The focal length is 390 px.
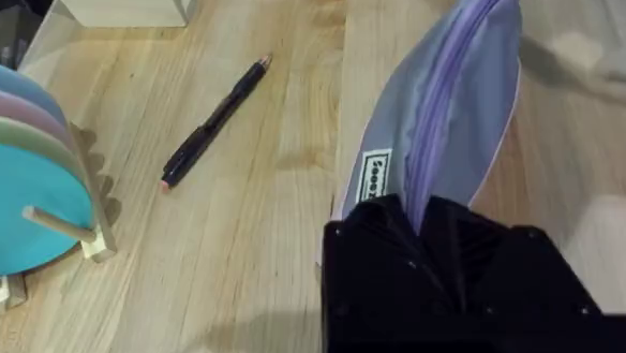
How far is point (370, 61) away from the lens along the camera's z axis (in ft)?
1.104

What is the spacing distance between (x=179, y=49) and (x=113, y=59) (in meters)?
0.065

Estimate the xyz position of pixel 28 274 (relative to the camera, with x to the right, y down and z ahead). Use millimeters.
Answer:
(-207, 71, 285)

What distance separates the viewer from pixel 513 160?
28.3 centimetres

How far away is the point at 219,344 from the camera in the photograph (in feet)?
0.819

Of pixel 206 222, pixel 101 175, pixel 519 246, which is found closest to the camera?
pixel 519 246

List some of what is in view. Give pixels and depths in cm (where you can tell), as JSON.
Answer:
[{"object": "bag", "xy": [445, 118]}, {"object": "disc rack", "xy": [101, 243], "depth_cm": 27.3}]

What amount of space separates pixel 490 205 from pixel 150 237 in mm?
244

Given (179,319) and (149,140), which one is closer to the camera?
(179,319)

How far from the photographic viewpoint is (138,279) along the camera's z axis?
10.80 inches

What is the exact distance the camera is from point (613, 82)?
0.303m

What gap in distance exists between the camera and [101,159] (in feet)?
1.057

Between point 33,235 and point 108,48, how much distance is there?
20.2 cm

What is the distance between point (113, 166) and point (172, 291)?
119 mm

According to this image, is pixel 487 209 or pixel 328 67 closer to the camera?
pixel 487 209

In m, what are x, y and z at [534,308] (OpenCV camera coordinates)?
(0.059, 0.035, 0.105)

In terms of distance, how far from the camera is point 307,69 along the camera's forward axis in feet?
1.116

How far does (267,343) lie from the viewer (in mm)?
247
